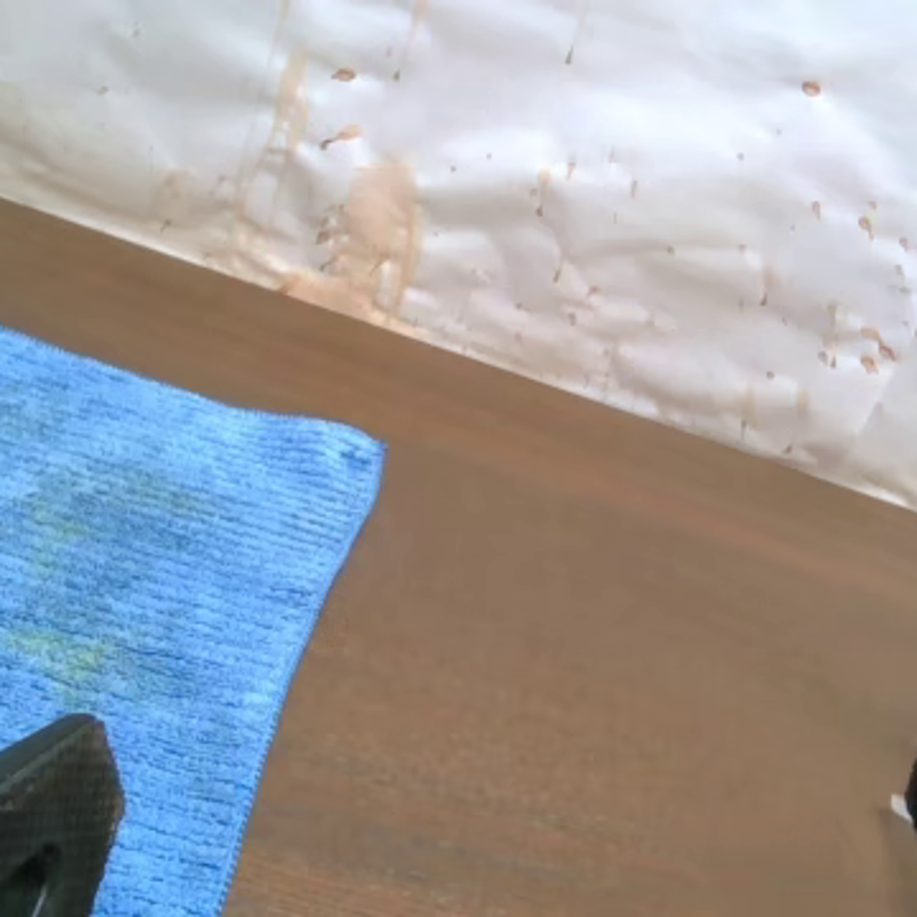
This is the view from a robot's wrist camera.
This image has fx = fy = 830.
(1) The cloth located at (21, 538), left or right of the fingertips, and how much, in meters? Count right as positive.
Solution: -0.20
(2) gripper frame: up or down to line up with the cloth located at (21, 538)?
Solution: down
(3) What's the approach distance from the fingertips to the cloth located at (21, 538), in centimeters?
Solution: 19
